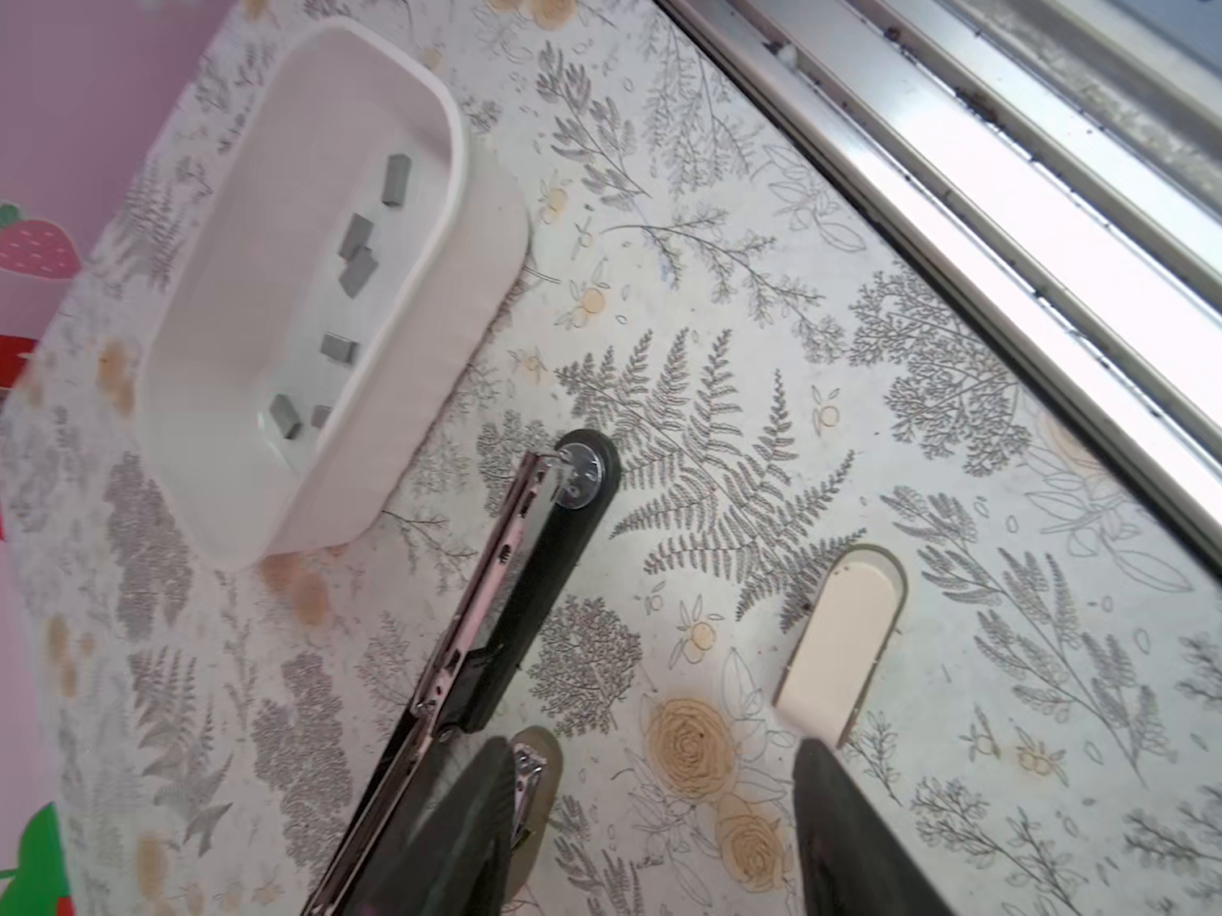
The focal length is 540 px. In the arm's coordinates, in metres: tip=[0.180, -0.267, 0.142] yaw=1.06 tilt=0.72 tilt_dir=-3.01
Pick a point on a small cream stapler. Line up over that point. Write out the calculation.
Small cream stapler: at (839, 643)
Where the gripper would land: (789, 640)
Gap right in the picture ≈ 0.016 m
Gap up in the picture ≈ 0.001 m
Picture right, in the arm's axes = (cos(yaw), sin(yaw)) = (cos(1.06), sin(1.06)) = (0.489, 0.872)
Picture up, in the arm's axes = (-sin(yaw), cos(yaw)) = (-0.872, 0.489)
Move = gap right × picture right + gap up × picture up = 0.016 × (0.489, 0.872) + 0.001 × (-0.872, 0.489) = (0.007, 0.014) m
Target = tip + move = (0.180, -0.267) + (0.007, 0.014) = (0.187, -0.253) m
Distance to move = √(0.007² + 0.014²) = 0.016 m
Lined up already (within 0.02 m)? 0.016 < 0.02, so yes
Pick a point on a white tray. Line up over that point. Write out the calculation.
White tray: at (458, 137)
Where the gripper would land: (789, 640)
Gap right in the picture ≈ -0.121 m
Gap up in the picture ≈ 0.183 m
Picture right, in the arm's axes = (cos(yaw), sin(yaw)) = (cos(1.06), sin(1.06)) = (0.489, 0.872)
Picture up, in the arm's axes = (-sin(yaw), cos(yaw)) = (-0.872, 0.489)
Move = gap right × picture right + gap up × picture up = -0.121 × (0.489, 0.872) + 0.183 × (-0.872, 0.489) = (-0.219, -0.016) m
Target = tip + move = (0.180, -0.267) + (-0.219, -0.016) = (-0.039, -0.283) m
Distance to move = √((-0.219)² + (-0.016)²) = 0.220 m
Lined up already (within 0.02 m)? 0.220 ≥ 0.02, so no
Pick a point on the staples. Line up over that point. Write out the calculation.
Staples: at (357, 246)
Where the gripper would land: (789, 640)
Gap right in the picture ≈ -0.264 m
Gap up in the picture ≈ 0.193 m
Picture right, in the arm's axes = (cos(yaw), sin(yaw)) = (cos(1.06), sin(1.06)) = (0.489, 0.872)
Picture up, in the arm's axes = (-sin(yaw), cos(yaw)) = (-0.872, 0.489)
Move = gap right × picture right + gap up × picture up = -0.264 × (0.489, 0.872) + 0.193 × (-0.872, 0.489) = (-0.297, -0.136) m
Target = tip + move = (0.180, -0.267) + (-0.297, -0.136) = (-0.117, -0.403) m
Distance to move = √((-0.297)² + (-0.136)²) = 0.327 m
Lined up already (within 0.02 m)? 0.327 ≥ 0.02, so no
